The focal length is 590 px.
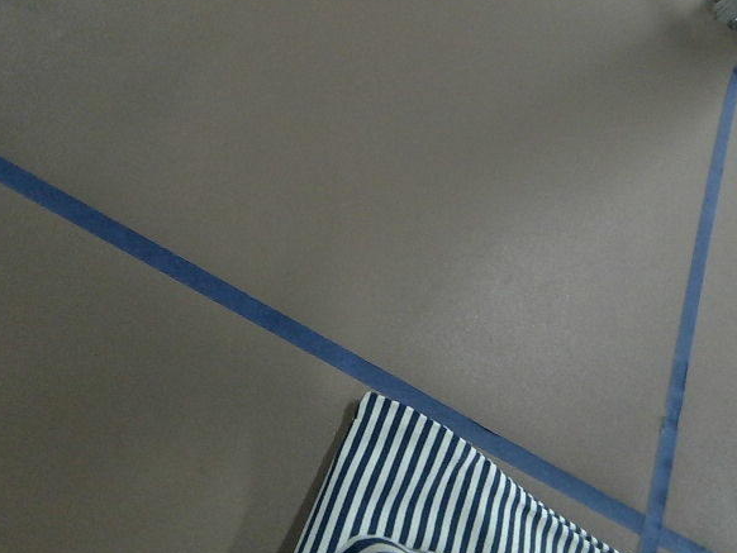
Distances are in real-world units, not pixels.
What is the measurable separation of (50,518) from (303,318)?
4.77 inches

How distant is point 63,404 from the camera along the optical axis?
223 millimetres

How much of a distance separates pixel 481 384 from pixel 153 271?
0.507 ft

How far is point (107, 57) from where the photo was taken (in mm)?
282

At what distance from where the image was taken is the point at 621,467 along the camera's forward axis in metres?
0.280

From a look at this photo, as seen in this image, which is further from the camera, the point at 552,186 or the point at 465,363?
the point at 552,186

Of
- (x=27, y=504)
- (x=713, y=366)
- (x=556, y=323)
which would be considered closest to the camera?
(x=27, y=504)

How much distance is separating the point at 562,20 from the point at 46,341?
35.8cm

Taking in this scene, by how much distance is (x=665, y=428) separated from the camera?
11.65 inches

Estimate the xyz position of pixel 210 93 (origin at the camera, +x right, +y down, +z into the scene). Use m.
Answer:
(-0.078, -0.090, 0.292)

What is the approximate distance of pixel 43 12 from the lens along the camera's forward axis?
0.281 meters

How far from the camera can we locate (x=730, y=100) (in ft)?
1.359

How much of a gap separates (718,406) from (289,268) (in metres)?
0.239

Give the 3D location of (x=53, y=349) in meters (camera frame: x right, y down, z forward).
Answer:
(-0.122, 0.029, 0.229)

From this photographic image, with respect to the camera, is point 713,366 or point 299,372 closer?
point 299,372

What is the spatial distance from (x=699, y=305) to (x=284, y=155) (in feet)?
0.807

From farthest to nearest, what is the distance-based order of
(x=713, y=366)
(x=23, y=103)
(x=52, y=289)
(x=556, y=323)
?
(x=713, y=366) > (x=556, y=323) > (x=23, y=103) > (x=52, y=289)

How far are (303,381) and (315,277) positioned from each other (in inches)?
1.92

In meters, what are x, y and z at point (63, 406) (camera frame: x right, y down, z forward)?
(-0.116, 0.050, 0.223)

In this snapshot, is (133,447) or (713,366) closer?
(133,447)

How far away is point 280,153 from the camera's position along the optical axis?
291 millimetres

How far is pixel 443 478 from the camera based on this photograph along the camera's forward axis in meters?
0.247

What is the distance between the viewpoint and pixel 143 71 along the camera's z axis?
28.6 centimetres
